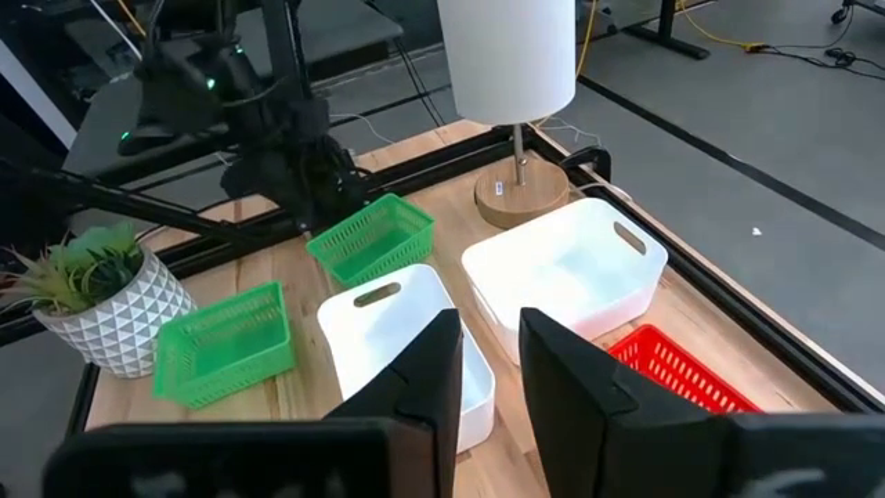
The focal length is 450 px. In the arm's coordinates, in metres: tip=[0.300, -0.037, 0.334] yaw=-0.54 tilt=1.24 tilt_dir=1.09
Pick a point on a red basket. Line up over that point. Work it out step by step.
Red basket: at (646, 350)
Going straight down, the gripper lands: below the picture
Offset right in the picture ≈ 0.131 m
Offset up in the picture ≈ 0.207 m
Picture right, in the arm's axes = (cos(yaw), sin(yaw)) = (cos(-0.54), sin(-0.54)) = (0.858, -0.514)
Picture up, in the arm's axes = (-sin(yaw), cos(yaw)) = (0.514, 0.858)
Move = offset right · picture right + offset up · picture up = 0.131 · (0.858, -0.514) + 0.207 · (0.514, 0.858) = (0.219, 0.110) m
New position = tip + move = (0.300, -0.037) + (0.219, 0.110) = (0.519, 0.073) m
Length of the move = √(0.219² + 0.110²) = 0.245 m
Lined up before moving (within 0.02 m)? 0.245 ≥ 0.02, so no
